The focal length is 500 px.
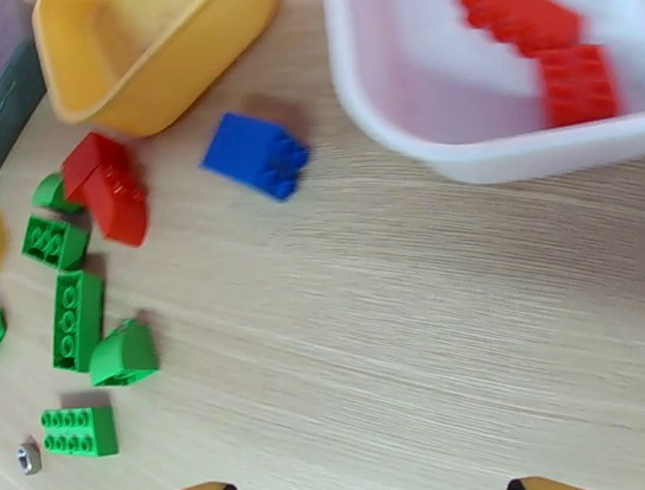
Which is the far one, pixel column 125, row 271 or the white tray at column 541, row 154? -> pixel column 125, row 271
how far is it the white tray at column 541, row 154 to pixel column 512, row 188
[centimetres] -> 5.9
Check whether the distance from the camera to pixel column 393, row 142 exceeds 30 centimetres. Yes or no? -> No
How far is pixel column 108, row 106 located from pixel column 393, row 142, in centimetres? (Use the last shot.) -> 17.0
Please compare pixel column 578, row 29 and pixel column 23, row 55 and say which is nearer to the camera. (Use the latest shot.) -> pixel column 578, row 29
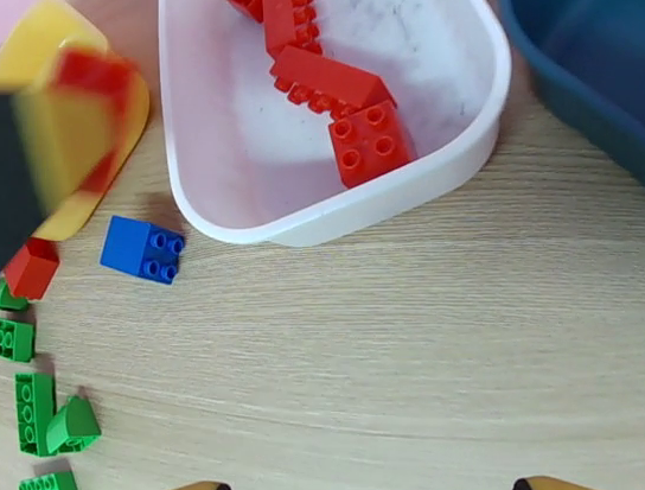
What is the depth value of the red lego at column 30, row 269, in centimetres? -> 33.4
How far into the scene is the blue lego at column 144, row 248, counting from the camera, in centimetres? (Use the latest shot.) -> 27.4
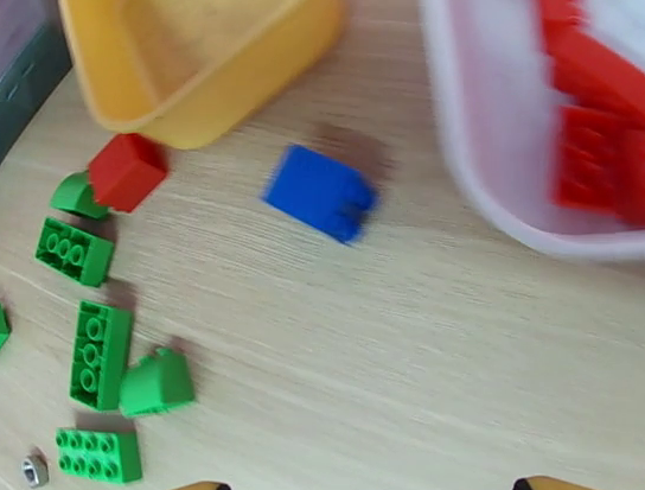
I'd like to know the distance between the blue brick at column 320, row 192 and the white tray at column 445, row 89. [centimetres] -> 7.6
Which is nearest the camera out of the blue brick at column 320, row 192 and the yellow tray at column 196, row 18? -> blue brick
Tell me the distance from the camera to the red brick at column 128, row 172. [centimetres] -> 27.9
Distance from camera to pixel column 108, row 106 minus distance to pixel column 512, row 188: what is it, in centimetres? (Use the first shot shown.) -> 3.9
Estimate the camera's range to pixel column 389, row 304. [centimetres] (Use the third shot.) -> 23.8
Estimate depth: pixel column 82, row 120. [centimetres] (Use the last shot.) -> 35.4
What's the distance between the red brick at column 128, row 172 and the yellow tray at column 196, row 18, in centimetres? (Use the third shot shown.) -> 13.1
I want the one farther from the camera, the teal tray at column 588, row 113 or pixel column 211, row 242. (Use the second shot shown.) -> pixel column 211, row 242
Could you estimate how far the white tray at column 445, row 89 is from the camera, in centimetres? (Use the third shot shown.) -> 18.0
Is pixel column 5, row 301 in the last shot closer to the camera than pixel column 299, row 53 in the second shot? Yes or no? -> No
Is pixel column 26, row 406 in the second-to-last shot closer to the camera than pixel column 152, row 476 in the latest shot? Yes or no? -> No
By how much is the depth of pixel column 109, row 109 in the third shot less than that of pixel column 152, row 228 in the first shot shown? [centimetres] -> 3.9
